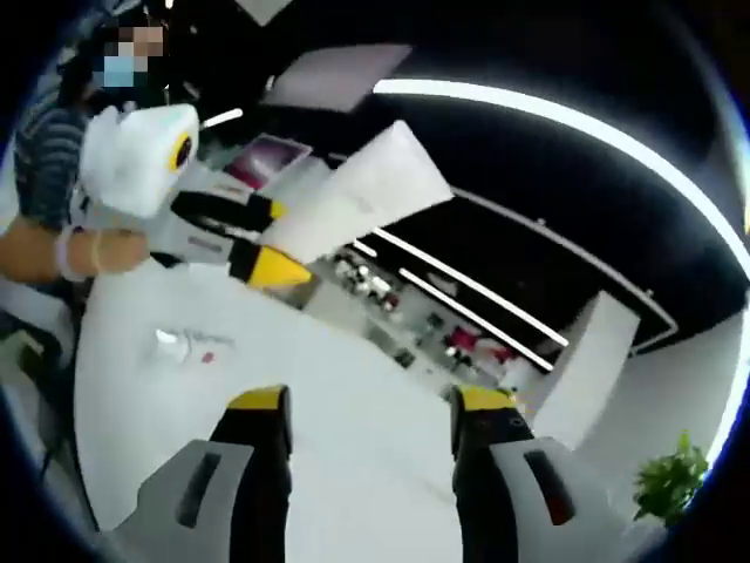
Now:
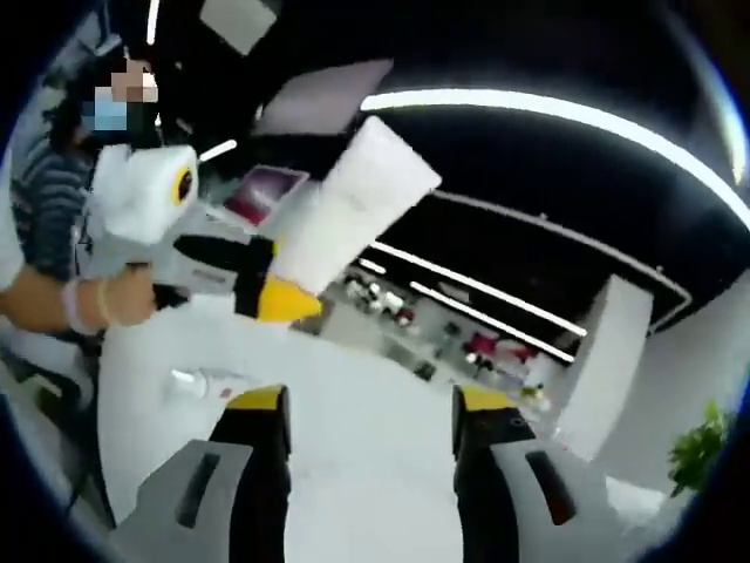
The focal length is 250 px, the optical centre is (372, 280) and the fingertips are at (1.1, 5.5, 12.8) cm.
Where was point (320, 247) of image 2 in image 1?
[316, 229]
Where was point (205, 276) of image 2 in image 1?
[202, 244]
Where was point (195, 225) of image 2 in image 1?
[194, 182]
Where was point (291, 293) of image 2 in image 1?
[283, 266]
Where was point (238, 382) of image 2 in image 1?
[219, 346]
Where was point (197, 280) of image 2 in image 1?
[193, 248]
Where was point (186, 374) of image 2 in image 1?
[169, 335]
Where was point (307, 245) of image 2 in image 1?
[304, 227]
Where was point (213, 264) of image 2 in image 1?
[211, 230]
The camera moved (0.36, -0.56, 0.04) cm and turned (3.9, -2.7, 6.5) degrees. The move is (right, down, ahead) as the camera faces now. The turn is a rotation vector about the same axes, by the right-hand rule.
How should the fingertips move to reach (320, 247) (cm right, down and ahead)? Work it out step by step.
In image 1: (316, 229)
Lens distortion: small
Corrected for the turn = (316, 229) rotated by (-3.9, 2.7, -6.5) degrees = (324, 253)
Parallax in y = 253 - 247 = 6 px, too small to triangulate
Estimated depth ≈ 16.8 cm
Right of the camera = (x - centre x) * depth / focal length = (320 - 372) * 16.8 / 250 = -3.5 cm
Down from the camera = (y - centre y) * depth / focal length = (247 - 280) * 16.8 / 250 = -2.2 cm
Offset = (right, down, depth) - fingertips = (-3.5, -2.2, 16.8) - (1.1, 5.5, 12.8) = (-4.6, -7.7, 4.0) cm
If I closed now, would that point be between the fingertips? no
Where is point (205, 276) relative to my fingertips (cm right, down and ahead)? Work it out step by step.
In image 1: (202, 244)
Lens distortion: too large to triangulate
Estimated depth ≈ 14.1 cm
Right of the camera ≈ -11.2 cm
Down from the camera ≈ -0.3 cm
Offset = (right, down, depth) - fingertips = (-11.2, -0.3, 14.1) - (1.1, 5.5, 12.8) = (-12.3, -5.8, 1.3) cm
If I closed now, would that point be between the fingertips? no
